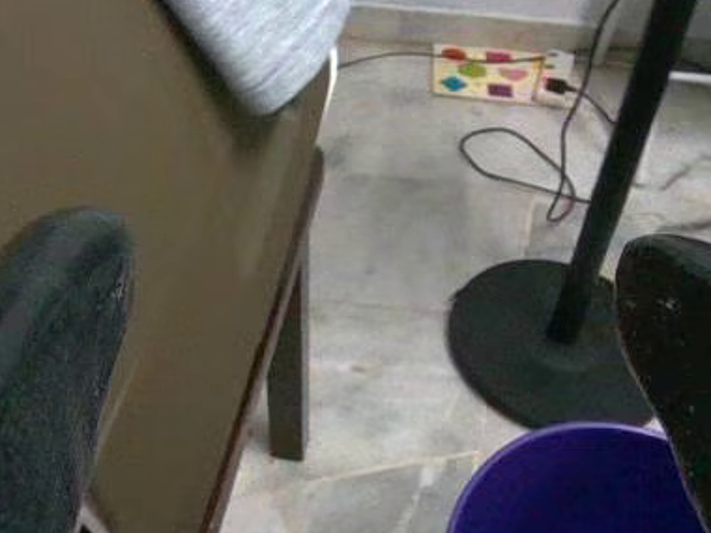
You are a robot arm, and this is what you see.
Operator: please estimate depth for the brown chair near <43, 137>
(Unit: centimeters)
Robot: The brown chair near <43, 137> sits about 19.3cm away.
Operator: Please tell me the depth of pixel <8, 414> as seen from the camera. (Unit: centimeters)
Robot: Close to 6.3cm.
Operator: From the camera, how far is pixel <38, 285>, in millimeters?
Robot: The camera is 74mm from pixel <38, 285>.
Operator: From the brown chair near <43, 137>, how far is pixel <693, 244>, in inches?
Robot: They're about 6.3in apart.
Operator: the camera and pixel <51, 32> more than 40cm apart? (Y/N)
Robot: N
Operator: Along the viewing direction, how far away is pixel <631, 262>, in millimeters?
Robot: The depth is 100mm.
